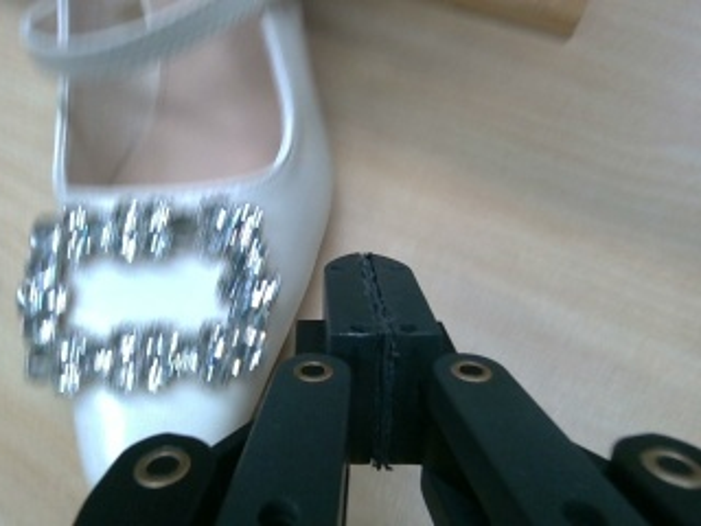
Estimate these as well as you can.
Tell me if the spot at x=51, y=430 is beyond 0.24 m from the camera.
No
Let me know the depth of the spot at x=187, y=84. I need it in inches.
7.5 in
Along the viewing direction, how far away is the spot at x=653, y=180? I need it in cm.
16.5 cm
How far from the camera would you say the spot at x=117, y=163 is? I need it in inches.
6.9 in
